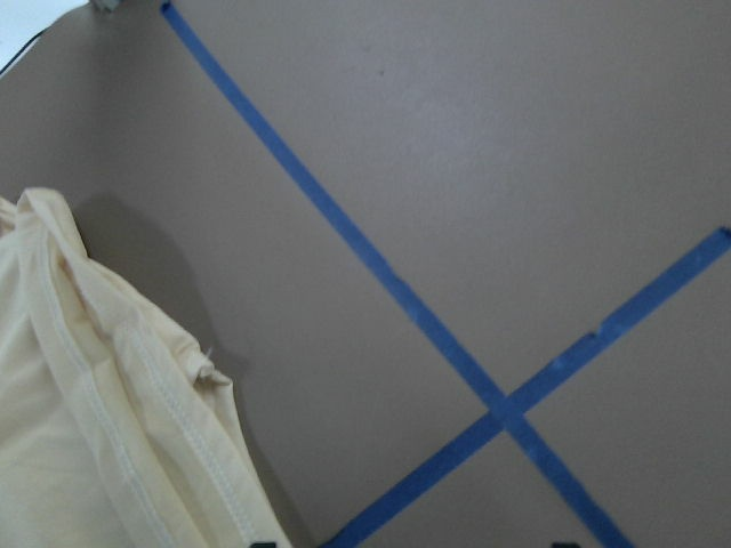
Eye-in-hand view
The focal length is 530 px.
[INFO] point (520, 93) range from camera: 27.9 cm.
[INFO] range to point (298, 127): 30.9 cm.
[INFO] depth to point (279, 387): 26.3 cm.
[INFO] point-to-point distance point (657, 312)–point (65, 88): 39.4 cm.
[INFO] point (520, 93) → point (698, 458) length: 18.9 cm.
[INFO] point (640, 58) camera depth: 26.7 cm.
[INFO] point (65, 88) camera depth: 36.9 cm.
[INFO] camera depth of point (698, 458): 20.9 cm.
